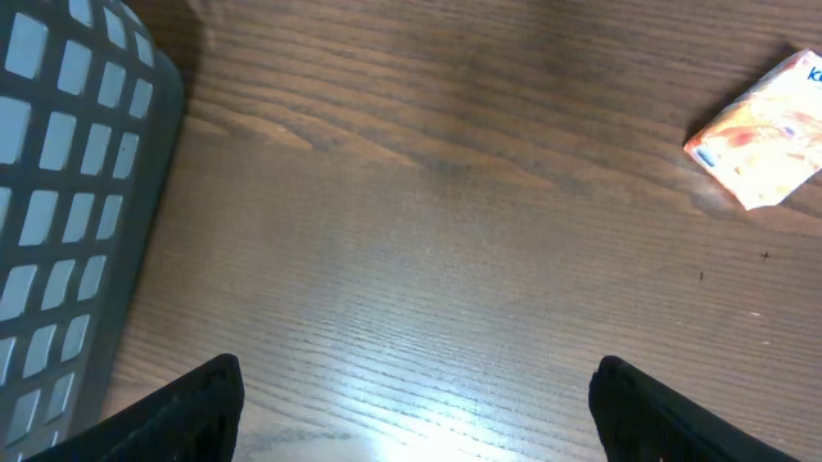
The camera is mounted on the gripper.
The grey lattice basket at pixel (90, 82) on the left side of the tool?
yes

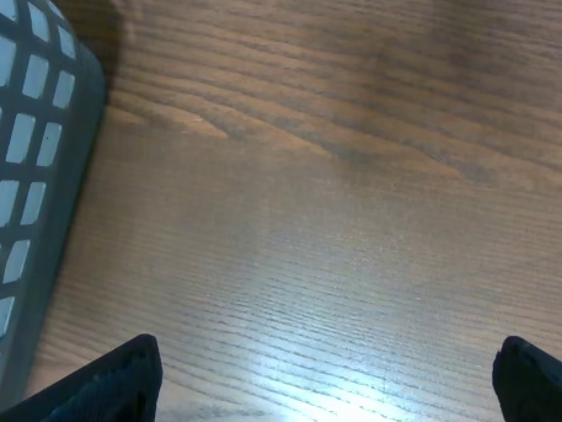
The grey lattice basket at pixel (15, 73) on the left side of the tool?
yes

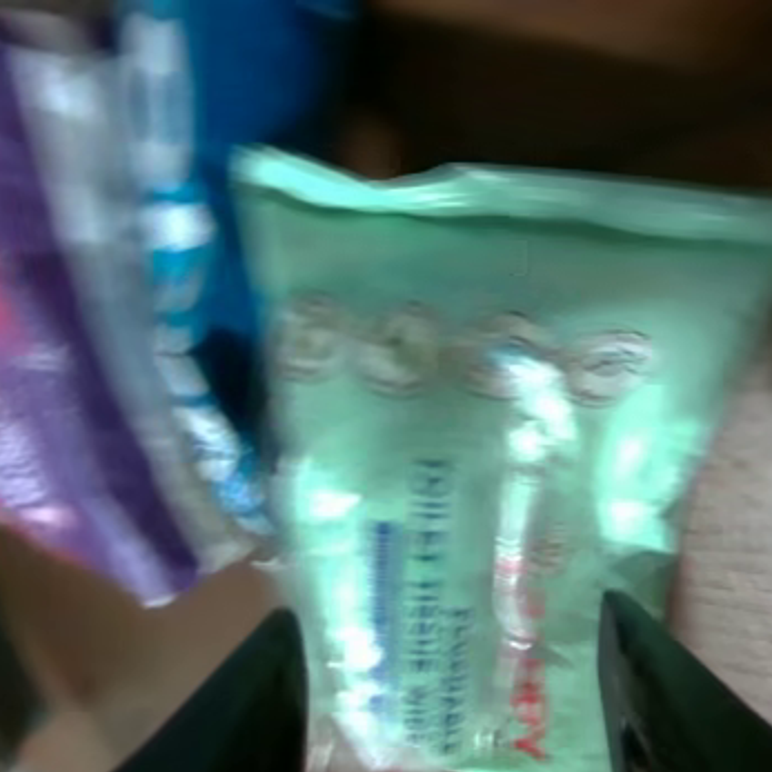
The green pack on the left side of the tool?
no

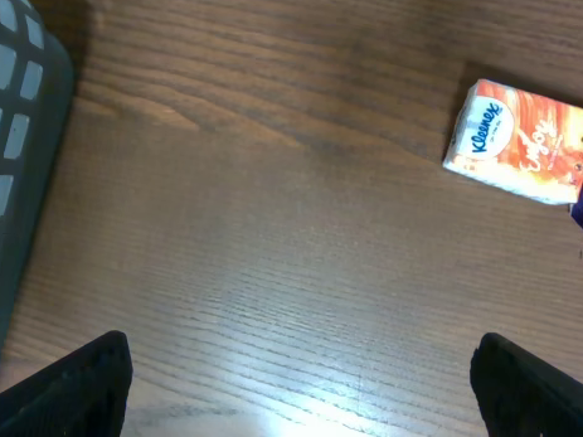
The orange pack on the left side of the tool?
no

